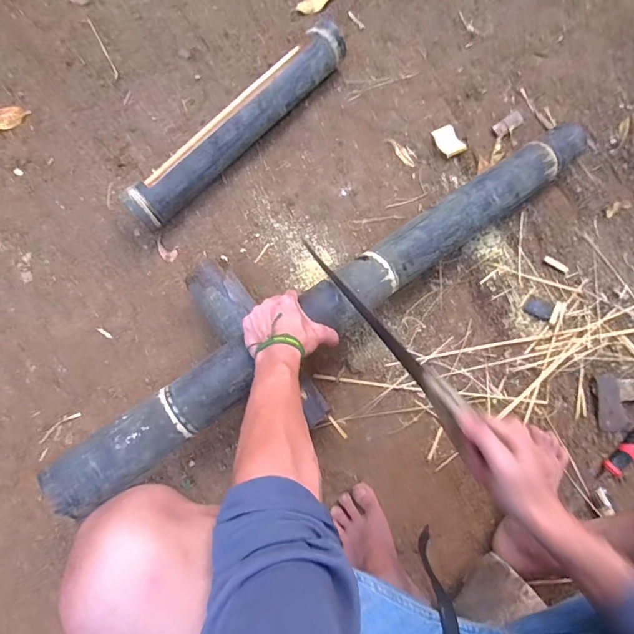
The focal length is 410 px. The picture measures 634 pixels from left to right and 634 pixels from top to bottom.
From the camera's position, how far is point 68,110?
2.661 ft

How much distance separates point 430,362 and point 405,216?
27.4cm

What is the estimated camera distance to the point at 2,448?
2.247 feet

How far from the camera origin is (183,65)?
2.677ft

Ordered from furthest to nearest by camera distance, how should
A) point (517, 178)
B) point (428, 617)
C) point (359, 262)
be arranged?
1. point (517, 178)
2. point (359, 262)
3. point (428, 617)

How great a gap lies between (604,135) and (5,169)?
1.159 metres

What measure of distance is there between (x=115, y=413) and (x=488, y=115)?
0.895 metres

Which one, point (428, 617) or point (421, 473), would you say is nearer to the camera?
point (428, 617)

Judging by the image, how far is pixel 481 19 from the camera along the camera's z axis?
0.831 meters

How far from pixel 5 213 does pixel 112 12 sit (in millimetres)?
471

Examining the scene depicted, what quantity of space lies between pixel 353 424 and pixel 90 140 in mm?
743

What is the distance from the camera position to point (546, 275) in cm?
73.4

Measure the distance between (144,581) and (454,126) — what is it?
2.762ft

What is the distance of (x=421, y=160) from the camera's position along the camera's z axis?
778mm

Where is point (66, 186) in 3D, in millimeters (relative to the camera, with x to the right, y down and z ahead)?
(-483, -252, 781)

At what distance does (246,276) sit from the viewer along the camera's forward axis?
738mm

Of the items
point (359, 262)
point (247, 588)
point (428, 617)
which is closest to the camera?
point (247, 588)

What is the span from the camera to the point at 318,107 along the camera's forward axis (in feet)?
2.609

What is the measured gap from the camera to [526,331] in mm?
713

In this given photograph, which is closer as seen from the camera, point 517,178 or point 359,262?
point 359,262

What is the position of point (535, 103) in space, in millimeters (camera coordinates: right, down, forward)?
(432, -423, 802)

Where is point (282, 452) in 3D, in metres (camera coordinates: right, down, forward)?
(-0.030, 0.117, 0.349)
